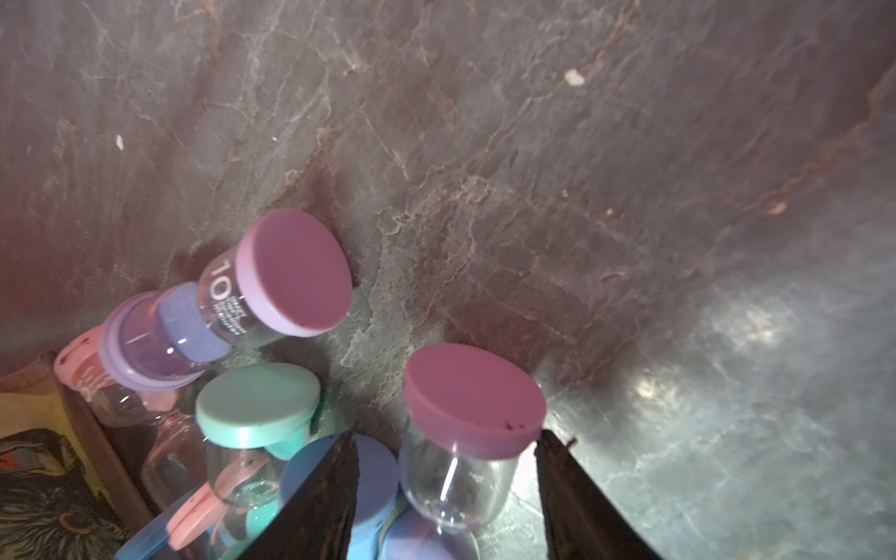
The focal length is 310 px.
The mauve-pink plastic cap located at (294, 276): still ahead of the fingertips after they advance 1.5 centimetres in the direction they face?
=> yes
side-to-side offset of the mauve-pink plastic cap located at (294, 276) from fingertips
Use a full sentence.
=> The TCP must translate sideways to align with the mauve-pink plastic cap located at (294, 276), by 5.1 centimetres to the left.
